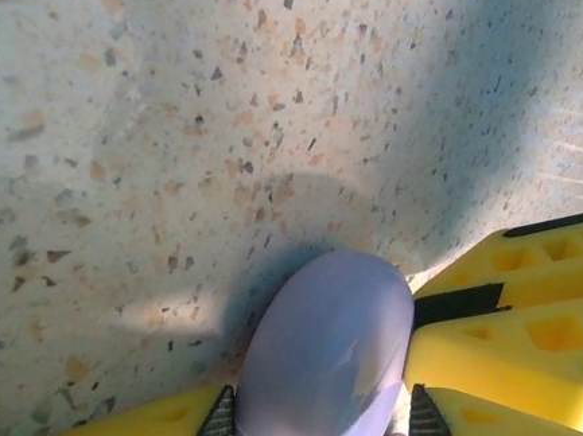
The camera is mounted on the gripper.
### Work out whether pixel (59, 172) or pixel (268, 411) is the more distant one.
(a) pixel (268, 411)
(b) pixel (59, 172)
a

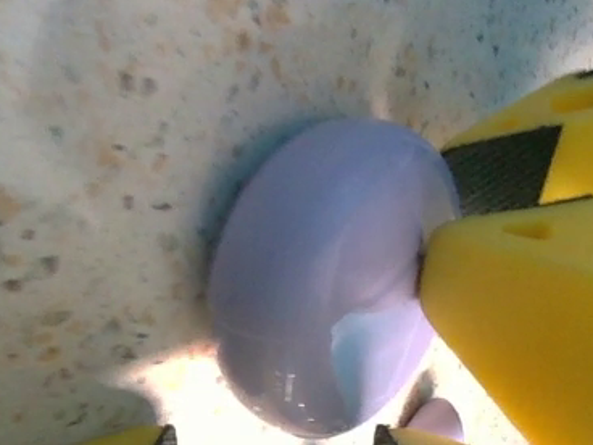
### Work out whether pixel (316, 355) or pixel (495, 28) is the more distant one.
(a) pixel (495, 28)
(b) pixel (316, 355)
a

